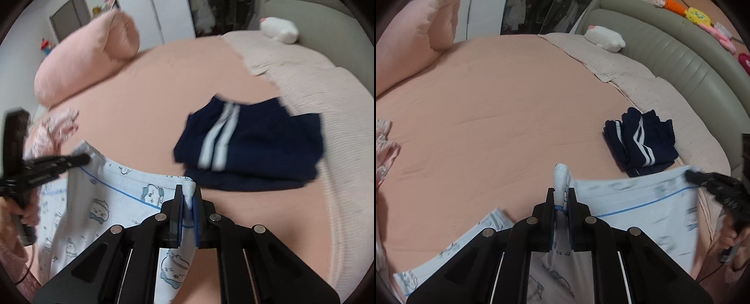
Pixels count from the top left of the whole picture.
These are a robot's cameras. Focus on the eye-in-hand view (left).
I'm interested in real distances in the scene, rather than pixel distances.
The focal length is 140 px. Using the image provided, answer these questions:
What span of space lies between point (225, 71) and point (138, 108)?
31.1cm

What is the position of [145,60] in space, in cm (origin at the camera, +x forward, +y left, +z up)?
(65.7, 23.0, 53.2)

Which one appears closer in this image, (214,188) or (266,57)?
(214,188)

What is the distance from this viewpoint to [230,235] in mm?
60

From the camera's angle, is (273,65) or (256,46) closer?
(273,65)

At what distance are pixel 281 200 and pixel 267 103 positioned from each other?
0.175 meters

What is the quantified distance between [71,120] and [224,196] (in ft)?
2.064

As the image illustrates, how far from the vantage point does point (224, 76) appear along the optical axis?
0.399 metres

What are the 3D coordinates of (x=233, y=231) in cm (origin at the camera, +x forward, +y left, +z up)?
(6.2, -2.3, -3.8)

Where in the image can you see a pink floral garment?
(54, 128)

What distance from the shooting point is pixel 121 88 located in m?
0.482

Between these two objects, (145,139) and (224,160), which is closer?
(224,160)

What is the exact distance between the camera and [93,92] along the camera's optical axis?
0.546m

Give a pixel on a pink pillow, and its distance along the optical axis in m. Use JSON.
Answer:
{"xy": [86, 60], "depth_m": 0.456}

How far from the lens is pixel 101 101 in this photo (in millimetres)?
460

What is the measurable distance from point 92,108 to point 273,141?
58.6 cm

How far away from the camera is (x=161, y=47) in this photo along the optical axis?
802mm

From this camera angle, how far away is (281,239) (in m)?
0.146

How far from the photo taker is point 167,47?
30.35 inches
